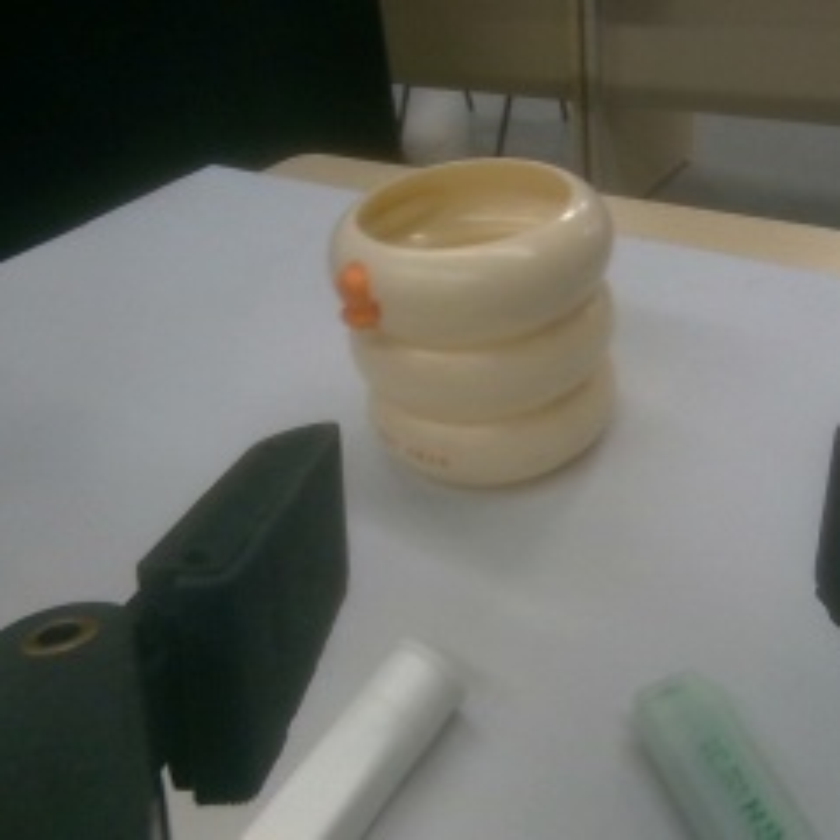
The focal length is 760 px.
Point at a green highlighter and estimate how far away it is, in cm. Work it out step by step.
Position in the image: (726, 775)
Edges: (669, 801), (759, 745)
Size in pixels = sqrt((759 - 669)**2 + (801 - 745)**2) = 106 px
Actual size ~ 2.7 cm
Depth = focal length * actual size / size in pixels = 760 * 2.7 / 106 = 19.4 cm
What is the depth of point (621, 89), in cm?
174.2
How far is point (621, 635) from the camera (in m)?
0.239
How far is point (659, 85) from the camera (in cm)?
169.5
